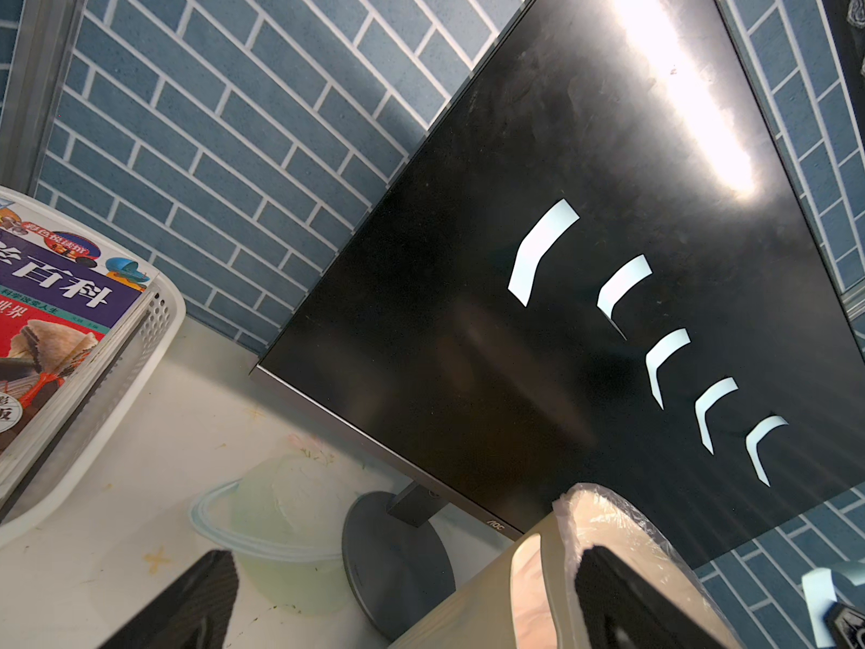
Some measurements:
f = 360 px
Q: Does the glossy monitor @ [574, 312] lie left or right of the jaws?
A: right
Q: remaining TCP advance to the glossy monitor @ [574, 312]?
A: 20.8 cm
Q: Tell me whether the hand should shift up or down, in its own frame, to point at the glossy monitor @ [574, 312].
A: down
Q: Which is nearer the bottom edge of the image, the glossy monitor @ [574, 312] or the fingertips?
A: the fingertips
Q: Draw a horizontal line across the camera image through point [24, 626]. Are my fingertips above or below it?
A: above
